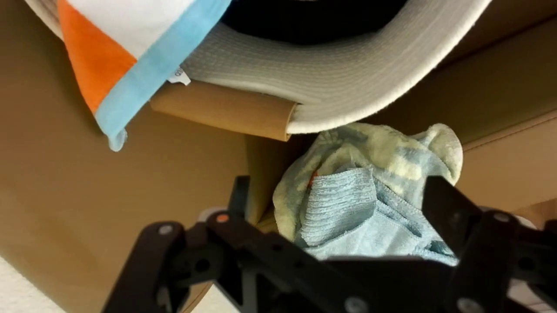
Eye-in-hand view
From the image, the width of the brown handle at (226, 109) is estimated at 1.4 in.
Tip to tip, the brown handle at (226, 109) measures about 4.4 in.
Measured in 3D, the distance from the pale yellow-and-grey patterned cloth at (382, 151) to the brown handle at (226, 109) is 7.1 in.
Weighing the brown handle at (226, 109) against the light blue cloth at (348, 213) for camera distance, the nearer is the brown handle.
